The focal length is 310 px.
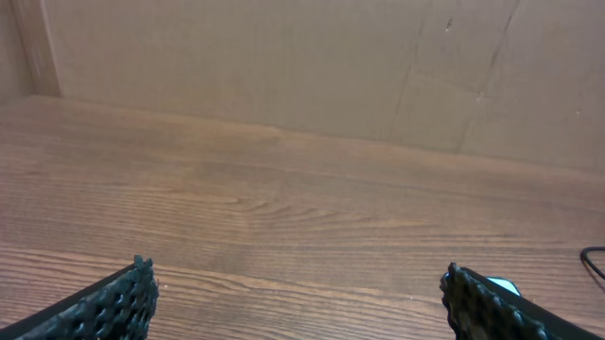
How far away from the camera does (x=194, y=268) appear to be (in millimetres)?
300

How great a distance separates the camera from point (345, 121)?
2.019ft

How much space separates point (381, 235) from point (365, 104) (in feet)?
1.00

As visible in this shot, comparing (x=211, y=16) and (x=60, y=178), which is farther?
(x=211, y=16)

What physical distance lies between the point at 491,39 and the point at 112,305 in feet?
2.12

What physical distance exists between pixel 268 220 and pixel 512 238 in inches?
12.68

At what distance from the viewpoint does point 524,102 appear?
58.1cm

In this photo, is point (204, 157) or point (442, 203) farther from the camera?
point (204, 157)

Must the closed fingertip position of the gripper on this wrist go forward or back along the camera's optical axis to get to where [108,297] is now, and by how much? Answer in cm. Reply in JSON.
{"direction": "back", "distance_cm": 2.1}

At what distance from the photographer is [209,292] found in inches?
10.99

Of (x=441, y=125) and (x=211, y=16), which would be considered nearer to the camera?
(x=211, y=16)

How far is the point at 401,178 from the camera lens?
1.669 feet

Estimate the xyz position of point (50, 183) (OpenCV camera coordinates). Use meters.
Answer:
(-0.318, 0.016, 0.382)

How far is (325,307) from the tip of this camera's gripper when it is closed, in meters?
0.21

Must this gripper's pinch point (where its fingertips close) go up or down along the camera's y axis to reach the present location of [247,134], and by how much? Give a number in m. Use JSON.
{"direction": "up", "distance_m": 0.101}

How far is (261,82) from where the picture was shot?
1.925ft

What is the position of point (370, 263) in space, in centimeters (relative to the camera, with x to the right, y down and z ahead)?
(7.3, 10.1, 33.5)

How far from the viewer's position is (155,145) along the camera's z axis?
49.8cm

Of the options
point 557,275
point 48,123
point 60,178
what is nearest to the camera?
point 557,275

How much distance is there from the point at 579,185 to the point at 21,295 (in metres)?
0.81

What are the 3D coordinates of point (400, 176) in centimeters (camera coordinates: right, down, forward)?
(16.1, 0.9, 51.1)

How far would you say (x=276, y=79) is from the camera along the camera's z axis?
1.914ft

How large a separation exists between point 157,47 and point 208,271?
45.9cm

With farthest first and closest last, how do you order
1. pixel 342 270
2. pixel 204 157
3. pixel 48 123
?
pixel 48 123 → pixel 204 157 → pixel 342 270

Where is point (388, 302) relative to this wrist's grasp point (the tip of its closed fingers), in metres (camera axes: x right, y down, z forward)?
(0.082, 0.093, 0.198)

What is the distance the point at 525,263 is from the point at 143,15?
698 millimetres

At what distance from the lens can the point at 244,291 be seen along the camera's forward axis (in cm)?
28.5
